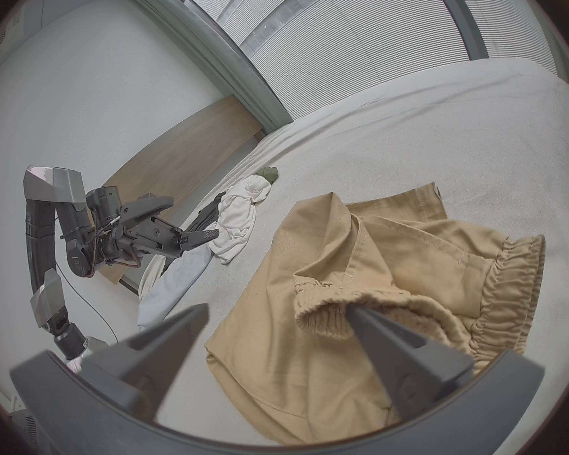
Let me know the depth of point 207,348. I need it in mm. approximately 152 mm
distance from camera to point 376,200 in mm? approximately 189 mm
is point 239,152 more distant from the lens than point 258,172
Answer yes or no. yes
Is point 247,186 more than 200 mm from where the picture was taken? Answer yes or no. yes
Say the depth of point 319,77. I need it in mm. approximately 868 mm
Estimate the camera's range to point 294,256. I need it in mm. approximately 175 mm
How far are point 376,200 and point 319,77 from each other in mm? approximately 1190 mm
